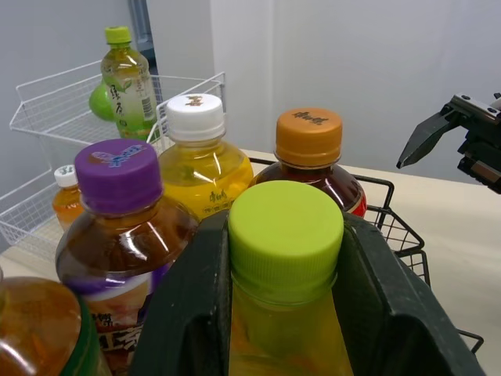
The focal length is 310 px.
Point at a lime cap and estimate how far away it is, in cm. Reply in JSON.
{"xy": [286, 227], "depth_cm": 7.9}
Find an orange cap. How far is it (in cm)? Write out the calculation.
Pixel: (308, 132)
Opposite edges: (276, 136), (340, 138)
Size in pixels = sqrt((340 - 276)**2 + (138 - 136)**2) = 64 px
True size ~ 2.9 cm
Distance from the camera = focal length * true size / size in pixels = 310 * 2.9 / 64 = 14.0 cm
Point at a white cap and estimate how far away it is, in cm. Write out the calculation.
Pixel: (196, 115)
Opposite edges: (167, 117), (224, 117)
Size in pixels = 224 - 167 = 57 px
True size ~ 3.0 cm
Distance from the camera = focal length * true size / size in pixels = 310 * 3.0 / 57 = 16.3 cm
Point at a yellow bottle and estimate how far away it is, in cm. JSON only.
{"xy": [206, 172], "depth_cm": 17.0}
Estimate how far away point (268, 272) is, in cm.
7.5
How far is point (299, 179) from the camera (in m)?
0.15
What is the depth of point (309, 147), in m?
0.14
